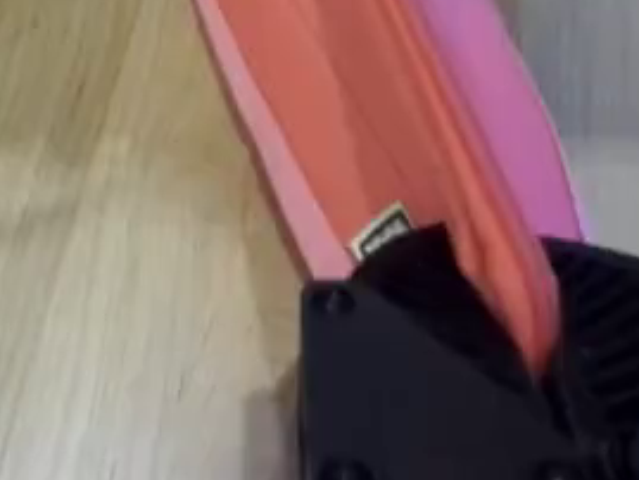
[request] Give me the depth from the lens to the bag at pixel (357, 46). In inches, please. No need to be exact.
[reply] 8in
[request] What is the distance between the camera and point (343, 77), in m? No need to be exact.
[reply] 0.21m
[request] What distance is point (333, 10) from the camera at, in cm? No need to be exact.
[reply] 21cm
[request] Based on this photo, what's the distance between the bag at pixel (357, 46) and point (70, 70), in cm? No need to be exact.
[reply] 13cm
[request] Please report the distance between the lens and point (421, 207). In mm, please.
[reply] 195mm
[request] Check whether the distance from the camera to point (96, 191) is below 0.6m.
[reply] Yes
